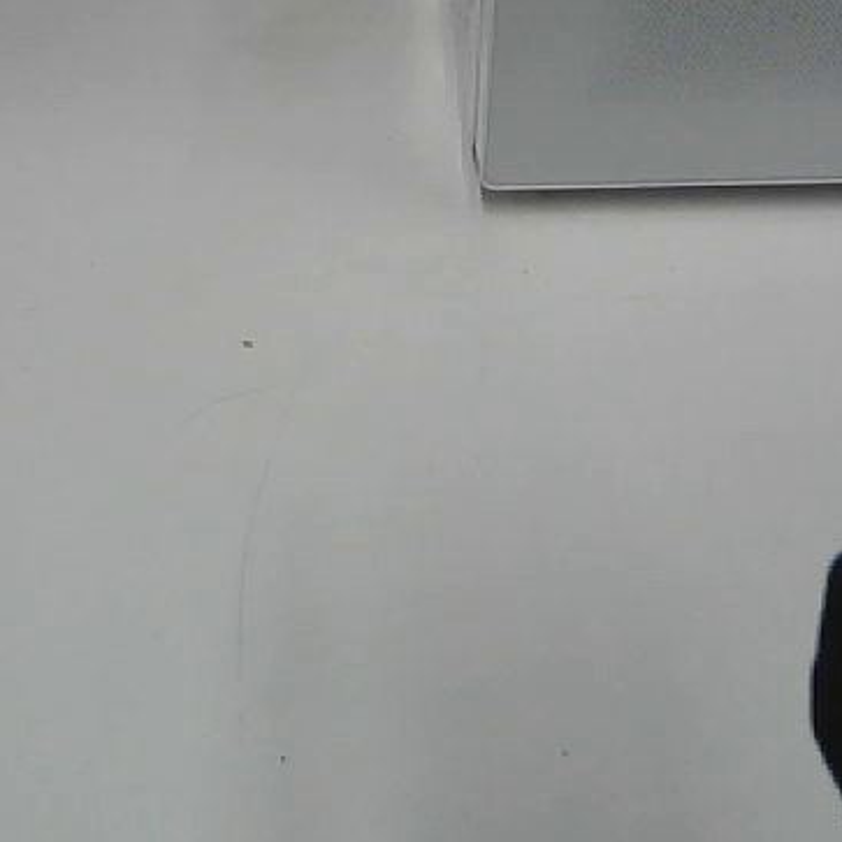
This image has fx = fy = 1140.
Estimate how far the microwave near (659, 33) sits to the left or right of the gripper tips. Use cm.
12.6 centimeters to the right
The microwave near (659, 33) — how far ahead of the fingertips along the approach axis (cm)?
roughly 38.5 centimeters
